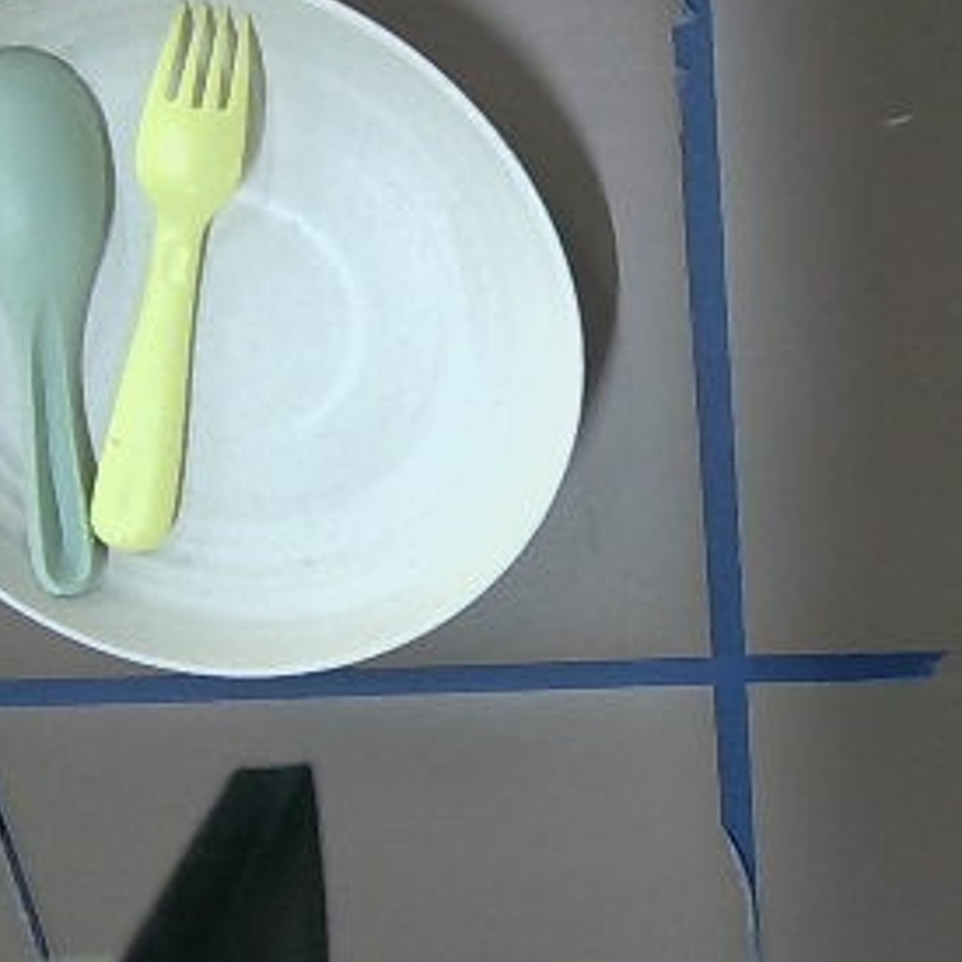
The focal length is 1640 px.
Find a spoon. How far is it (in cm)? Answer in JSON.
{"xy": [26, 117], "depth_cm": 41.2}
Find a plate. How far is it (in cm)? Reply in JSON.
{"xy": [386, 407], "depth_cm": 45.1}
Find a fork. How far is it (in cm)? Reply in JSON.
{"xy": [190, 145], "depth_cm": 40.6}
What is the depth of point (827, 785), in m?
0.497
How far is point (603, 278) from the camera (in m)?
0.435
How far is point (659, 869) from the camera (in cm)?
51.4
